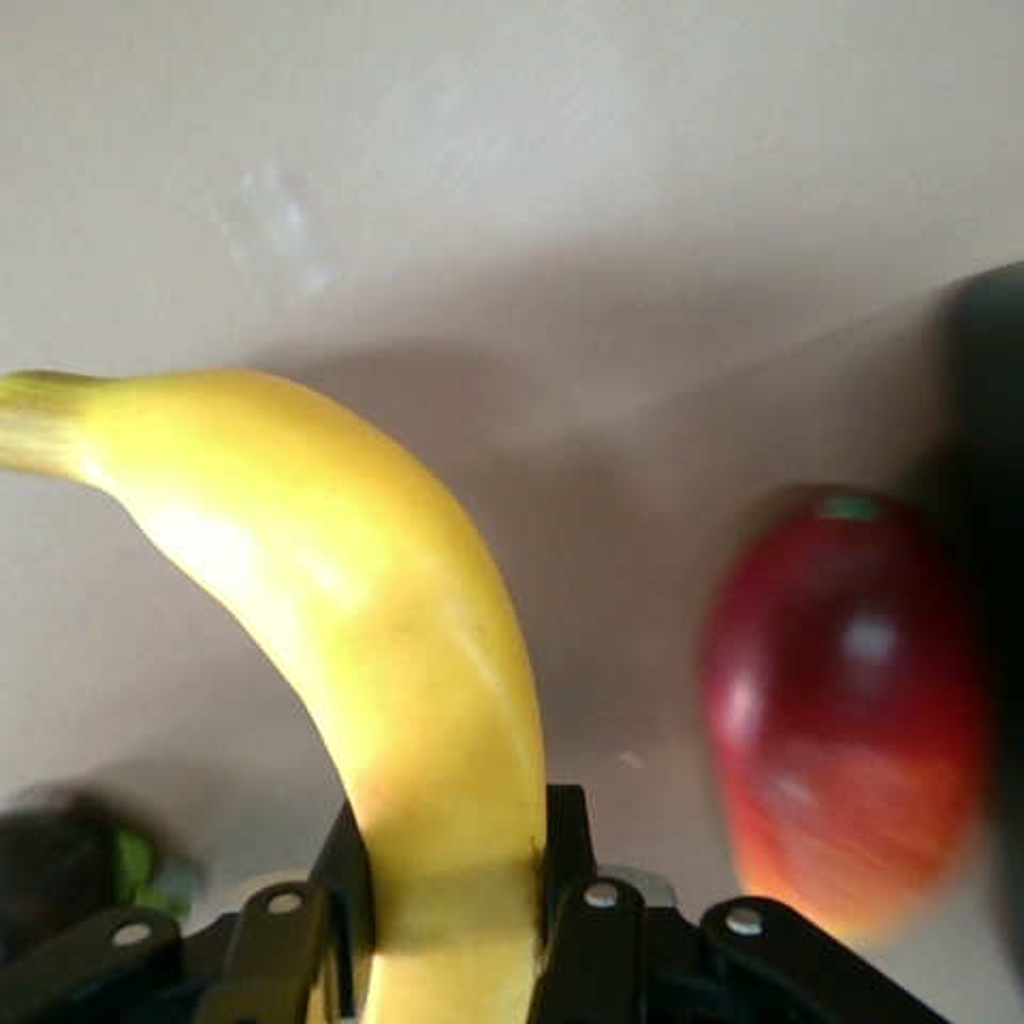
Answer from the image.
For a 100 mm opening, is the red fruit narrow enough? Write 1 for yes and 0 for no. 1
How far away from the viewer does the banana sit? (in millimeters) 129 mm
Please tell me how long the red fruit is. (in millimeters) 103 mm
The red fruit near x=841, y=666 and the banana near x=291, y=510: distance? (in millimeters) 116 mm
